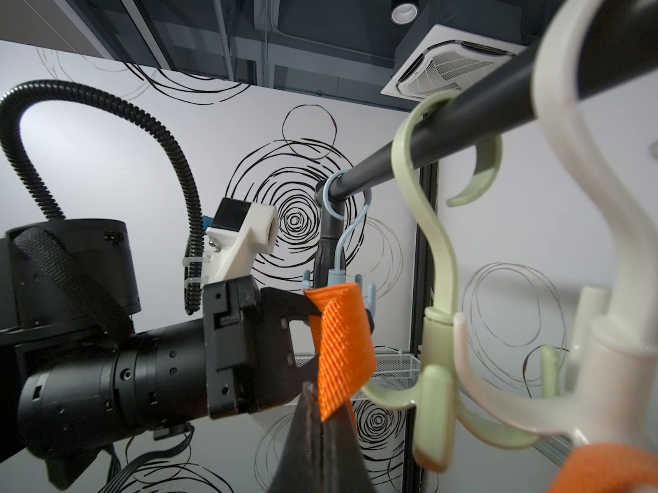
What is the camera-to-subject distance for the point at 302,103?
0.603 meters

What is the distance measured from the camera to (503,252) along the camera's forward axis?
1.572ft

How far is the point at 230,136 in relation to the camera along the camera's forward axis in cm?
56.9

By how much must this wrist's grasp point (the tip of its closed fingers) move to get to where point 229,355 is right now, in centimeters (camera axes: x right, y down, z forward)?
(-4.8, 0.1, 4.1)

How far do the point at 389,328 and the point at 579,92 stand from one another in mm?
645

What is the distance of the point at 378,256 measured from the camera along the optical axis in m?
0.656

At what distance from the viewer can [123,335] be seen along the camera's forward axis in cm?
16.1

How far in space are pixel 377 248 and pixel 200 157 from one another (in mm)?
427

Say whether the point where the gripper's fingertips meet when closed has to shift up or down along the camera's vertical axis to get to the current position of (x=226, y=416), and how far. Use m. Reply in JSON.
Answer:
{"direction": "down", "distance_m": 0.025}

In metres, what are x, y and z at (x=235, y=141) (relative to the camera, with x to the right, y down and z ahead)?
(-0.198, -0.205, 0.572)

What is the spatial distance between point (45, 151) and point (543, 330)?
887 mm

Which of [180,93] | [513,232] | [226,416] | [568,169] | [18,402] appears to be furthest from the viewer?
[180,93]

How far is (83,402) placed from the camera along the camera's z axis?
0.143 metres

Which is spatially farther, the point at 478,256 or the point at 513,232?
the point at 478,256

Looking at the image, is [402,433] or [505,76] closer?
[505,76]

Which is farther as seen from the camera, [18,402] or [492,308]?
[492,308]

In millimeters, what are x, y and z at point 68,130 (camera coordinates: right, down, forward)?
(-488, -202, 500)

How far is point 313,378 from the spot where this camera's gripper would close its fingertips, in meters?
0.076

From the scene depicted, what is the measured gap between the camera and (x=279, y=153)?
593 millimetres

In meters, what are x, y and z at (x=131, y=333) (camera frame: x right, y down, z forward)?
(-0.122, 0.050, 0.167)

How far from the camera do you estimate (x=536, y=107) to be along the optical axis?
0.069 meters

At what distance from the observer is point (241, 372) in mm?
142

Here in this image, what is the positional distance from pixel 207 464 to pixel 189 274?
0.581 m

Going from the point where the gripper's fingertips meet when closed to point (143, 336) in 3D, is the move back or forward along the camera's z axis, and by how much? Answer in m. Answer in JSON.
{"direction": "forward", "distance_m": 0.070}

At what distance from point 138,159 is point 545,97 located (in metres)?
0.641

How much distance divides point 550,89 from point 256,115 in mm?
600

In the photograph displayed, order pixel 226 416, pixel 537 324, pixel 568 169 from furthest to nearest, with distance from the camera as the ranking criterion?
pixel 537 324 > pixel 226 416 > pixel 568 169
